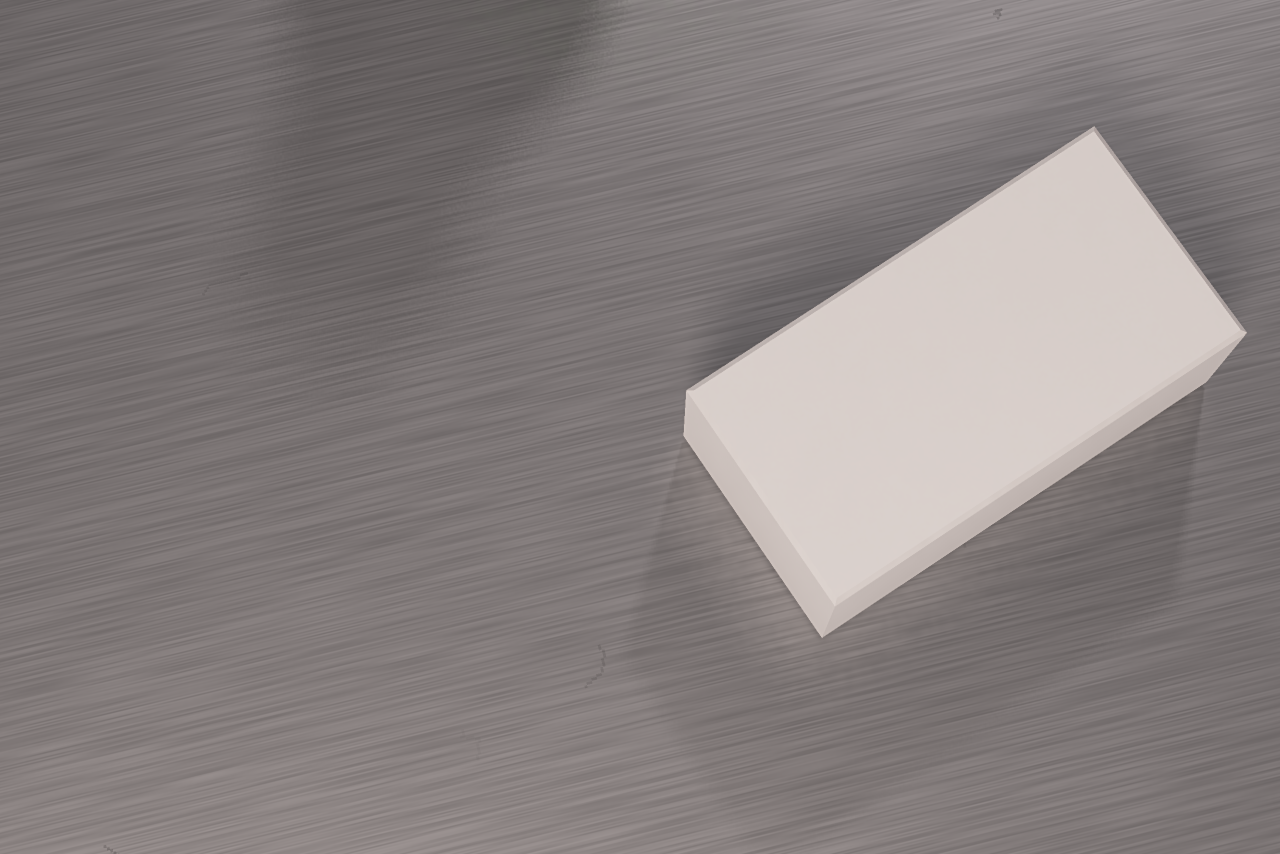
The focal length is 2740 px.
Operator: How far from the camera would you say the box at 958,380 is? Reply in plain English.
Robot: 40.6 centimeters, roughly.
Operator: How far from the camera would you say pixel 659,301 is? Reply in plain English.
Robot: Roughly 44.2 centimeters from the viewpoint.
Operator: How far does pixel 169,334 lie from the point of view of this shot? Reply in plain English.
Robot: About 44.1 centimeters from the camera.
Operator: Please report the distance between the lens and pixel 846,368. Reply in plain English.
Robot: That's 40.7 centimeters.
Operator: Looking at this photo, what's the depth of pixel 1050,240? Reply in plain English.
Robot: Close to 41.1 centimeters.
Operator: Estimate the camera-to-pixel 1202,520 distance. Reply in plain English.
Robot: It's 43.4 centimeters away.
